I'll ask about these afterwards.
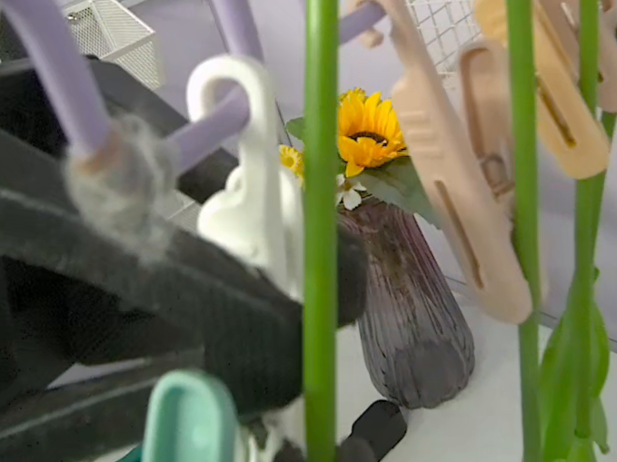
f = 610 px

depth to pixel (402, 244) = 52.6 cm
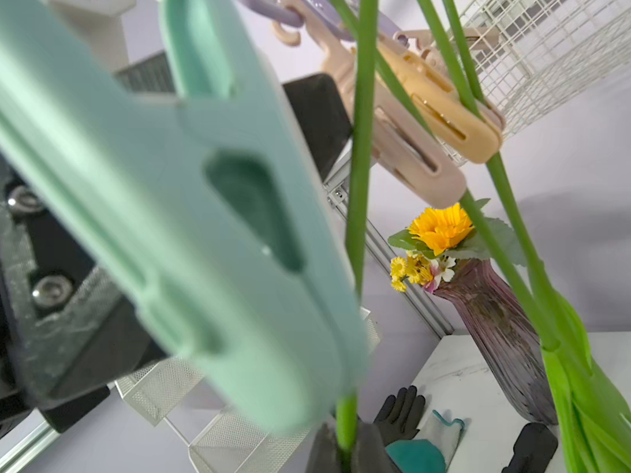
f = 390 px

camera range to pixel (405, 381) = 78.4 cm
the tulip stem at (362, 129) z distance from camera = 8.1 cm
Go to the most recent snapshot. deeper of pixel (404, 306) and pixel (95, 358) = Pixel (404, 306)
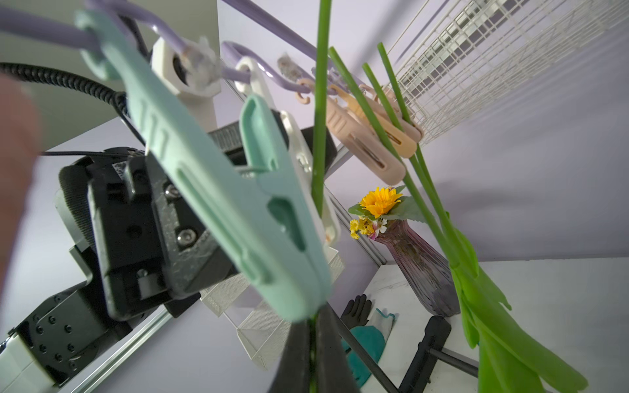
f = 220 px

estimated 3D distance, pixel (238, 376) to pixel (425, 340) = 50.3 cm
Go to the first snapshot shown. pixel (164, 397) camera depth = 8.9 cm
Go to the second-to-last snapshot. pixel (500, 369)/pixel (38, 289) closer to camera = Pixel (38, 289)
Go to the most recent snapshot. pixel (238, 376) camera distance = 60.5 cm
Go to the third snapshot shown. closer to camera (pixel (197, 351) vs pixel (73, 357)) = Pixel (73, 357)
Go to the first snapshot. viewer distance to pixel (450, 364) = 56.8 cm
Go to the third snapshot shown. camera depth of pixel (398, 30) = 36.8 cm
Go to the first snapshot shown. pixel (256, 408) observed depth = 9.7 cm
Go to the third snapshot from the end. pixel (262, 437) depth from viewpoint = 9.8 cm
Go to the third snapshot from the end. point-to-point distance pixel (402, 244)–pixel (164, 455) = 44.8 cm
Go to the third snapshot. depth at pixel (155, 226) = 11.4 cm
